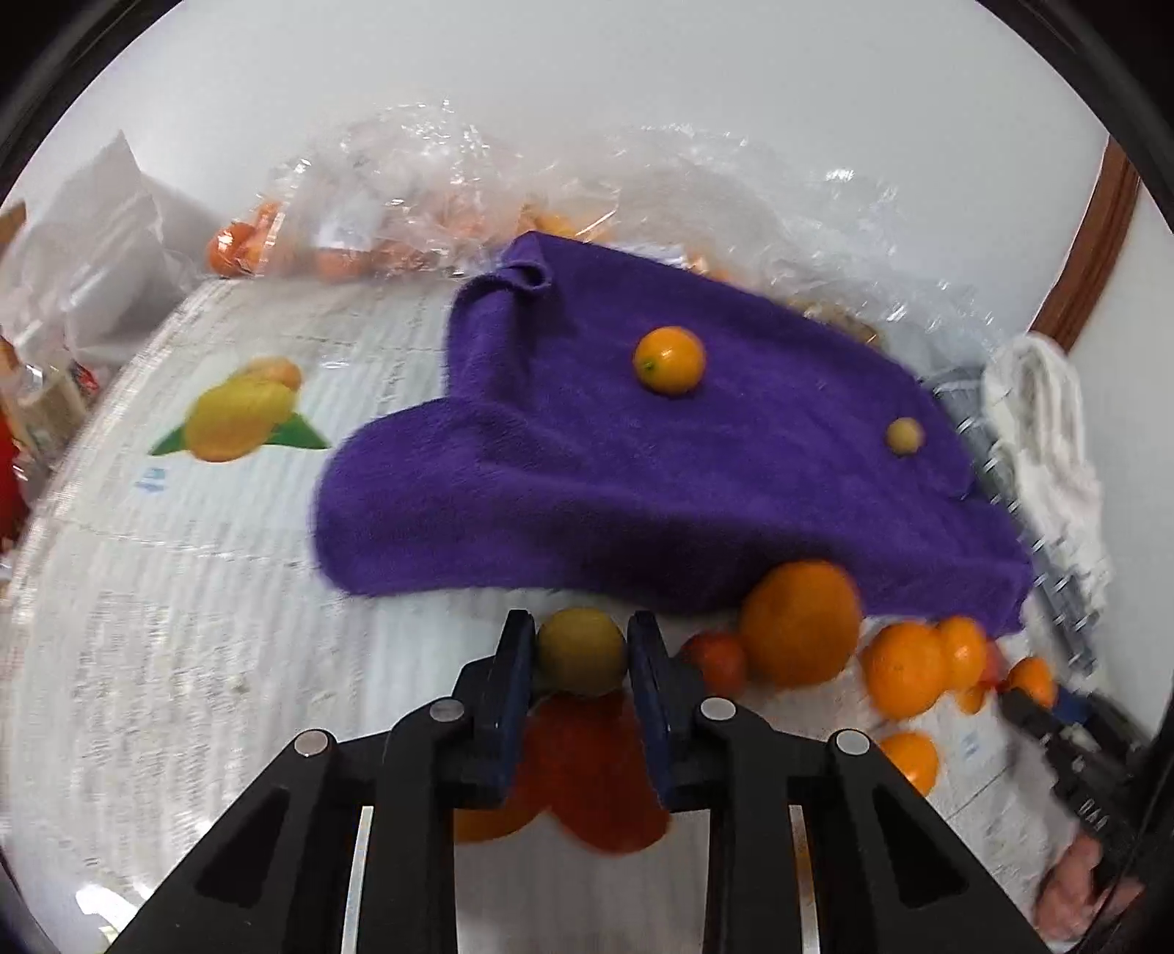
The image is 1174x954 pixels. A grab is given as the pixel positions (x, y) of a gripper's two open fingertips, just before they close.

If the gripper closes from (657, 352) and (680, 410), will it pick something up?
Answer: Yes

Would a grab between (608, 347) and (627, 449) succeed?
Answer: No

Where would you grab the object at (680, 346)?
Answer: [[600, 358], [719, 394]]

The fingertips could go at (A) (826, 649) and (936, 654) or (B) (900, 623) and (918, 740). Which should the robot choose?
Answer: B

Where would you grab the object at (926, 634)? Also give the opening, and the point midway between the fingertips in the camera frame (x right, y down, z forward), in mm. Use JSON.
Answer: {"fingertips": [[847, 625], [936, 715]], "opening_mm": 66, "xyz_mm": [129, 67, 143]}

